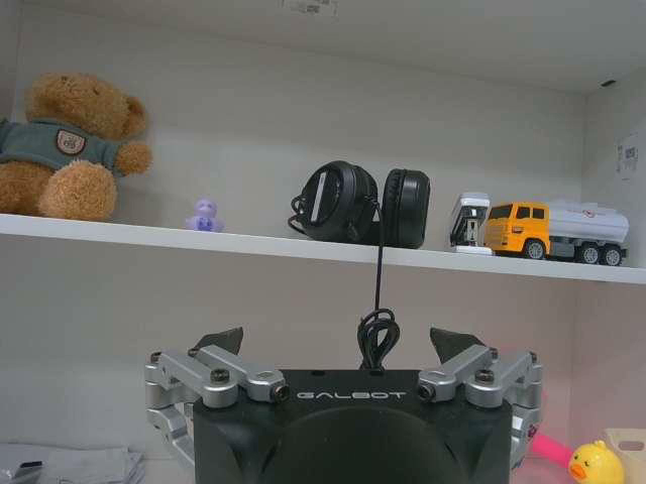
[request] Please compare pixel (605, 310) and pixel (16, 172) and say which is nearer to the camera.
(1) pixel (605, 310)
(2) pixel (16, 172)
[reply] 2
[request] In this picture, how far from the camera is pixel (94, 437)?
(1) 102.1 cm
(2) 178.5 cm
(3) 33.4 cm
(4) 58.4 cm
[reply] 4
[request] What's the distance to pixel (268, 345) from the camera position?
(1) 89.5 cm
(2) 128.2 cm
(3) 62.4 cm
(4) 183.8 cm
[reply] 3
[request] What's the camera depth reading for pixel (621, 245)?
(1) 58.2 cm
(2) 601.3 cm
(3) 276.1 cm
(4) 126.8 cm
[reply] 1
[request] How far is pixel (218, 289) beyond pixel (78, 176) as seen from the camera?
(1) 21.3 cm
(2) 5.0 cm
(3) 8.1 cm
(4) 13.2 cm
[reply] 1
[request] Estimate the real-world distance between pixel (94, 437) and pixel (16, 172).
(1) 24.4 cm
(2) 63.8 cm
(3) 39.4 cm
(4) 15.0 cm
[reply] 3
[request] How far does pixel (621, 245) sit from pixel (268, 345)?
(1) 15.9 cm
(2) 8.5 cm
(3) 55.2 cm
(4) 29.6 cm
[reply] 3
